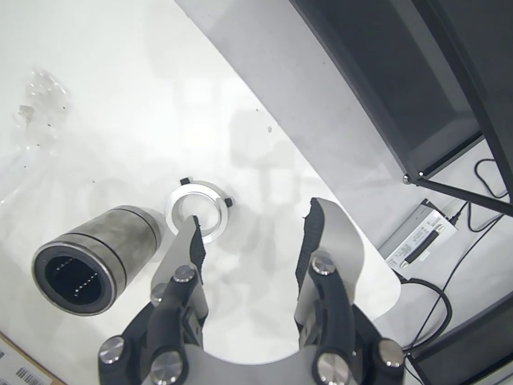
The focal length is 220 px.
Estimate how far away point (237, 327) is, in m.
0.221
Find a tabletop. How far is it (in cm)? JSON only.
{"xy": [124, 45], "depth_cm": 14.1}
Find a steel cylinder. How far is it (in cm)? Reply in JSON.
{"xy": [97, 260], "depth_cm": 11.9}
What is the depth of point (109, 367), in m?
0.062
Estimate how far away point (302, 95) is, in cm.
66.8
